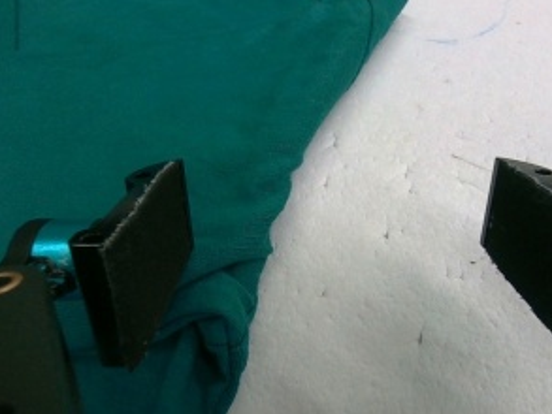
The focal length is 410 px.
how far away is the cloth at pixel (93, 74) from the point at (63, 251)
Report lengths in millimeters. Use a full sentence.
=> The estimated distance from the cloth at pixel (93, 74) to the point at (63, 251) is 122 mm.
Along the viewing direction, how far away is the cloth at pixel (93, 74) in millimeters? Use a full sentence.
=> The cloth at pixel (93, 74) has a depth from the camera of 178 mm.
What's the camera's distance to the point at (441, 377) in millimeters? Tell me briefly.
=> The camera depth at the point at (441, 377) is 103 mm.
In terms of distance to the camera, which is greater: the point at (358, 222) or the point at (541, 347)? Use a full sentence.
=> In this photo, of the point at (358, 222) and the point at (541, 347), the more distant one is the point at (358, 222).
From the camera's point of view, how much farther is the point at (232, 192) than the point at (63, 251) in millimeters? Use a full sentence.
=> Behind the point at (63, 251), at a greater camera distance, sits the point at (232, 192), by 52 mm.
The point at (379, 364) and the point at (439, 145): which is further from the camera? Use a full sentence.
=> Of the point at (379, 364) and the point at (439, 145), the one farther from the camera is the point at (439, 145).
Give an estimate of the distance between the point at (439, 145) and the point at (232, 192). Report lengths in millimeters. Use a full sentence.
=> The point at (439, 145) and the point at (232, 192) are 79 mm apart.
